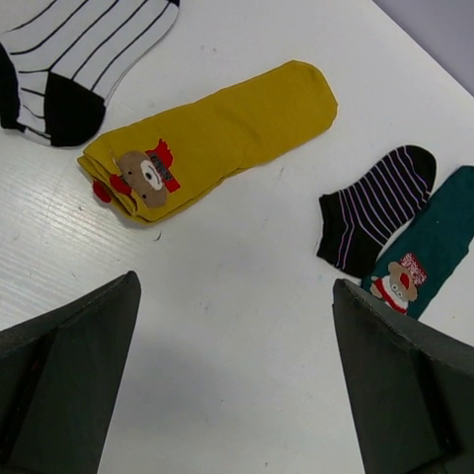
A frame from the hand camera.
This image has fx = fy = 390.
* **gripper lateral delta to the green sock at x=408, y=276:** 7.4 inches right
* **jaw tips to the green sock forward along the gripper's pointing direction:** 6.9 inches
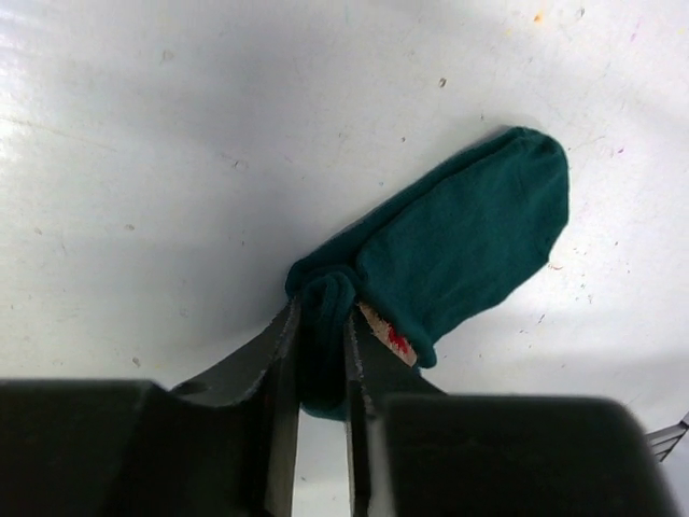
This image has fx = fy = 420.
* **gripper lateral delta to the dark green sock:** 1.9 inches right
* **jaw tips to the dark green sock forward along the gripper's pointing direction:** 1.3 inches
